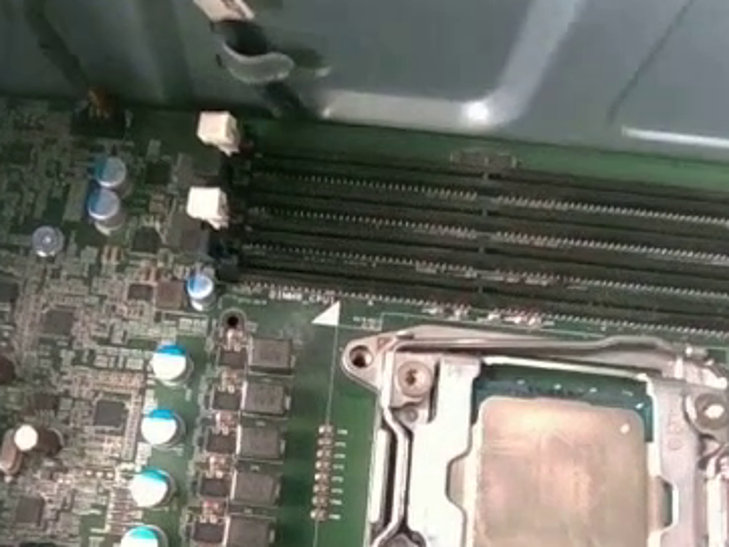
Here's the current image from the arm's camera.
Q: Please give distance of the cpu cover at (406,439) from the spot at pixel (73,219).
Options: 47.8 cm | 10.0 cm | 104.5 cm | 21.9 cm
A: 10.0 cm
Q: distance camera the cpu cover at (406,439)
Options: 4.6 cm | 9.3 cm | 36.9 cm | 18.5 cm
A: 18.5 cm
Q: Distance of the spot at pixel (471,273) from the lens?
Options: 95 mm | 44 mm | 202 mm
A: 202 mm
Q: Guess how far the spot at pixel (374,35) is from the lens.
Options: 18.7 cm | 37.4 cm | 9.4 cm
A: 18.7 cm
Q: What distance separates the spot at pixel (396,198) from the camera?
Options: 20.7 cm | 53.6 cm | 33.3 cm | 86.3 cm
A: 20.7 cm
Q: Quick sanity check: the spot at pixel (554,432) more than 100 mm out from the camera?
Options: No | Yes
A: Yes
